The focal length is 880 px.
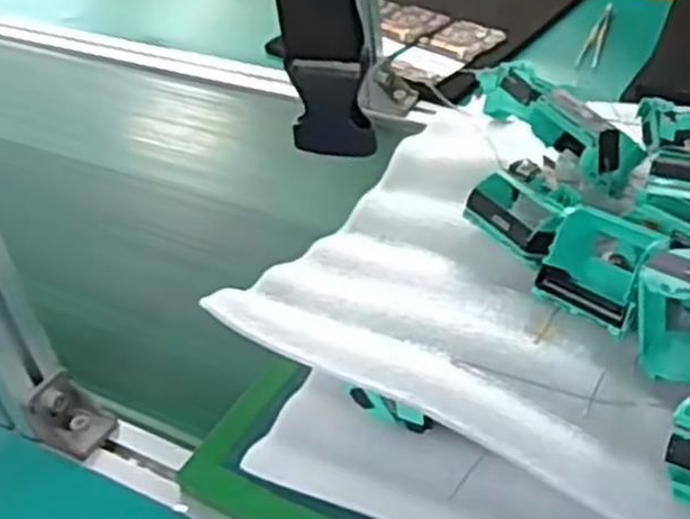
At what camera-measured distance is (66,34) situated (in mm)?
1191

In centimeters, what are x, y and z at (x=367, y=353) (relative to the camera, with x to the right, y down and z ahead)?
(1.3, 5.4, 50.8)

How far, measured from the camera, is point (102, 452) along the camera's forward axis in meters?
0.58

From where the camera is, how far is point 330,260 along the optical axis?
24.44 inches

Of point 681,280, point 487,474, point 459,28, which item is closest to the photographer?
point 681,280

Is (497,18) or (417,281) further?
(497,18)

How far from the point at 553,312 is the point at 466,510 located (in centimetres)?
12.6

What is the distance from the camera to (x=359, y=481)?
498 millimetres

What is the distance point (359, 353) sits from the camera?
0.51 metres

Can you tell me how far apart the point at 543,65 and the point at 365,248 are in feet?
1.26

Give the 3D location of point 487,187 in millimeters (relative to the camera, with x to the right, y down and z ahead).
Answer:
(94, -48, 583)

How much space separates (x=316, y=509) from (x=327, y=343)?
0.10 m

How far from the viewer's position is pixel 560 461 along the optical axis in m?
0.43

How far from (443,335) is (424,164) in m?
0.20

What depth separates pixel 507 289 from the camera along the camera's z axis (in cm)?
55.1

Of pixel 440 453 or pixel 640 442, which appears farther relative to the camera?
pixel 440 453

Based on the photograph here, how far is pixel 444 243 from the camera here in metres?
0.62

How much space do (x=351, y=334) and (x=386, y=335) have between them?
0.02 metres

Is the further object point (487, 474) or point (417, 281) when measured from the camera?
point (417, 281)

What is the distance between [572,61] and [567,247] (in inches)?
17.43

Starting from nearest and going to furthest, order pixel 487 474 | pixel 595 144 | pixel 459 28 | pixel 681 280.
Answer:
1. pixel 681 280
2. pixel 487 474
3. pixel 595 144
4. pixel 459 28

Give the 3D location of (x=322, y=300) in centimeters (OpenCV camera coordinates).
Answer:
(-1.4, 2.7, 57.4)

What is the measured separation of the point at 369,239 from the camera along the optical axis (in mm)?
639
